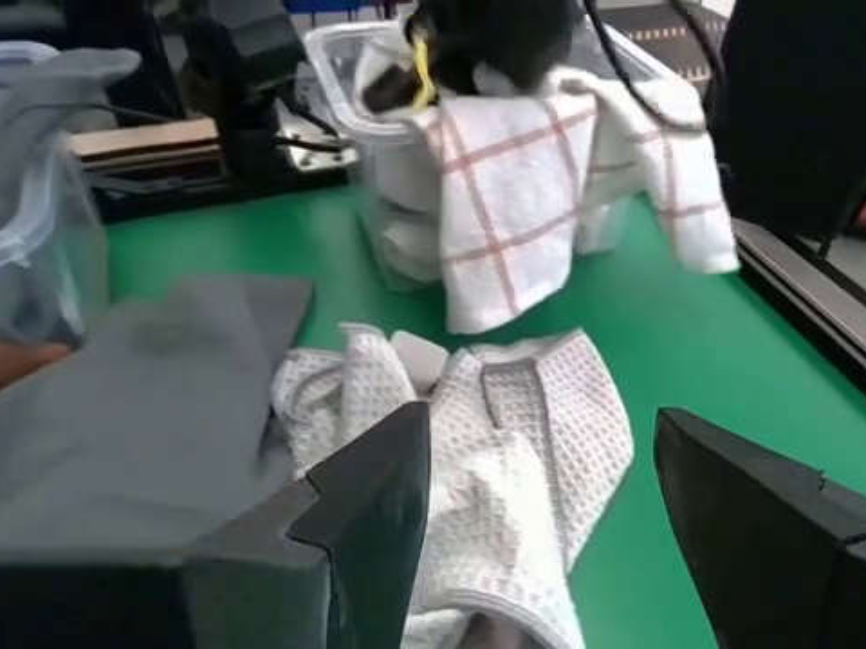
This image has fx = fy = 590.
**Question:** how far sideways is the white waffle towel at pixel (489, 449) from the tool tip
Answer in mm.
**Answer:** 13 mm to the left

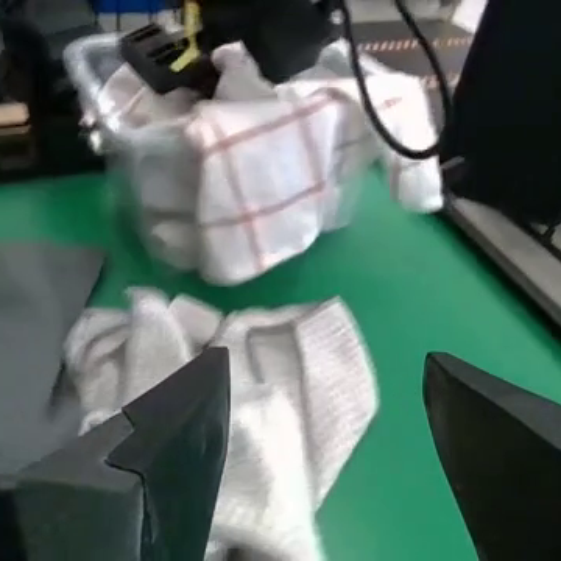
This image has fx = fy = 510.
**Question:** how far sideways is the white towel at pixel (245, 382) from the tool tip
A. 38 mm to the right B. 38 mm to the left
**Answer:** B

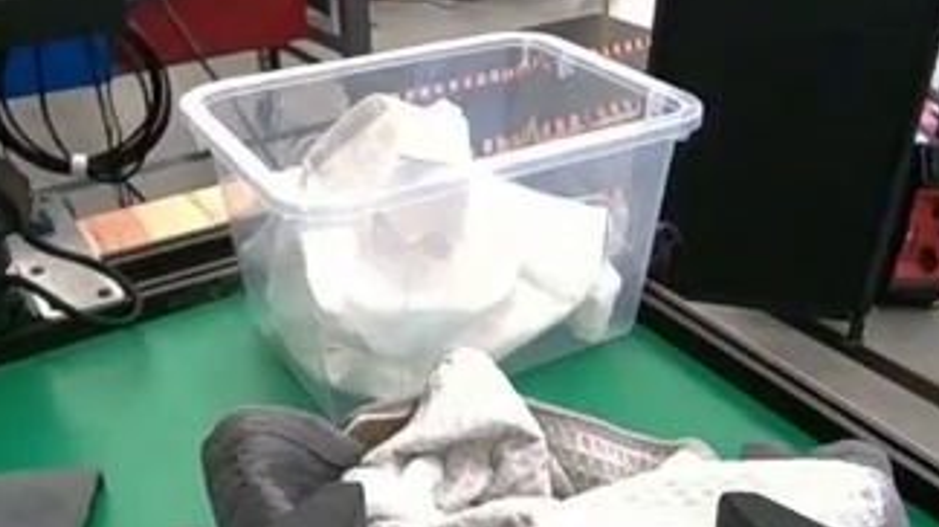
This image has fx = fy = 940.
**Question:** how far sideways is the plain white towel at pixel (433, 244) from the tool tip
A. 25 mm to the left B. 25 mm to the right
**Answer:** A

